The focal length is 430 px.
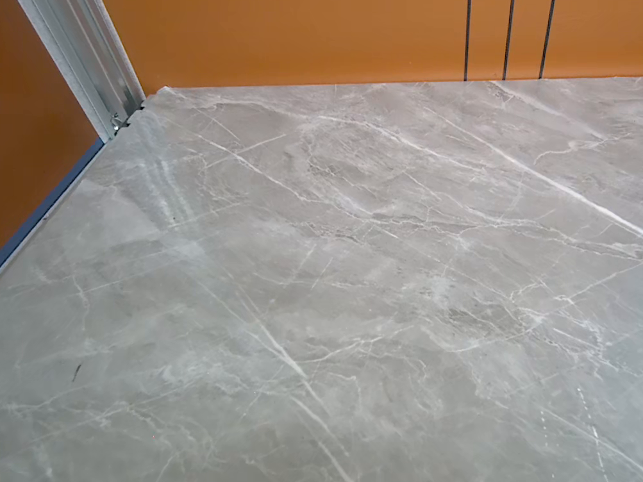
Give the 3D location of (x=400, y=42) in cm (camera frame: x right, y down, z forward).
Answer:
(7.8, -17.3, 41.8)

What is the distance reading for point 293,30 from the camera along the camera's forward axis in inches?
17.19

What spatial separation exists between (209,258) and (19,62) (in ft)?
0.851

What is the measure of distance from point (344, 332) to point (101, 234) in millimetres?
179

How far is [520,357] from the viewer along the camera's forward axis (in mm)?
184

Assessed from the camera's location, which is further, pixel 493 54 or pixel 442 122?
pixel 493 54

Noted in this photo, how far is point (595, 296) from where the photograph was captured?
0.650ft

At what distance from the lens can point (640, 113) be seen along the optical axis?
12.13 inches

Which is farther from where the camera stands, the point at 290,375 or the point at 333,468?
the point at 290,375

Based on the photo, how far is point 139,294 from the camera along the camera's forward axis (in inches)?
10.50

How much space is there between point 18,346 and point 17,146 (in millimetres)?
206

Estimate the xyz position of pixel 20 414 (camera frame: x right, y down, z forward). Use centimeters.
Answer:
(-13.0, 7.5, 22.4)

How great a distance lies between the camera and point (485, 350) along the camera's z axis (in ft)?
0.626

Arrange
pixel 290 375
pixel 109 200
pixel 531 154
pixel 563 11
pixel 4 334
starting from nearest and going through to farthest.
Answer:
1. pixel 290 375
2. pixel 4 334
3. pixel 531 154
4. pixel 109 200
5. pixel 563 11

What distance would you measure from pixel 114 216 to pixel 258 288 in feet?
0.416

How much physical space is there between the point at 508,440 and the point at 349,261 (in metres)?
0.128

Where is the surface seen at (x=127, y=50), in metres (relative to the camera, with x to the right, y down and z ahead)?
(-0.175, -0.166, 0.486)

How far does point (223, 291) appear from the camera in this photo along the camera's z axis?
0.255 metres

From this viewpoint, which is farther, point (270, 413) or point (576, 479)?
point (270, 413)

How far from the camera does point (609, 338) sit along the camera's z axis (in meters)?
0.179

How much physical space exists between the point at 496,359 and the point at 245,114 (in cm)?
29.8

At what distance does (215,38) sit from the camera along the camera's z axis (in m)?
0.459

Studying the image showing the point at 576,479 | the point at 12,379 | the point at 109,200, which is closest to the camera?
the point at 576,479
